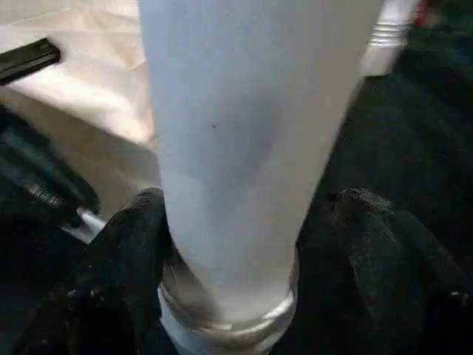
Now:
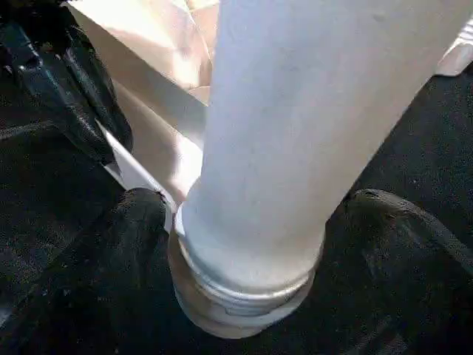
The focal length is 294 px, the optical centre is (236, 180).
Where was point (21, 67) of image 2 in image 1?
out of view
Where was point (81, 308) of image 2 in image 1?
on the gripper
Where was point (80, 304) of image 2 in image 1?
on the gripper
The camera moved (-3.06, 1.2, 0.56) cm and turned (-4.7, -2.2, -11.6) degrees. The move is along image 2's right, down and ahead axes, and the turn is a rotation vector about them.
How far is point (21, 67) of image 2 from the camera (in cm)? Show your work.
Same point in image 1: out of view, so can't triangulate
Estimated depth ≈ 13.4 cm
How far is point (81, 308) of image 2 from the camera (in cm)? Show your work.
Same point in image 1: it moves with the camera, so can't triangulate
Estimated depth ≈ 5.6 cm
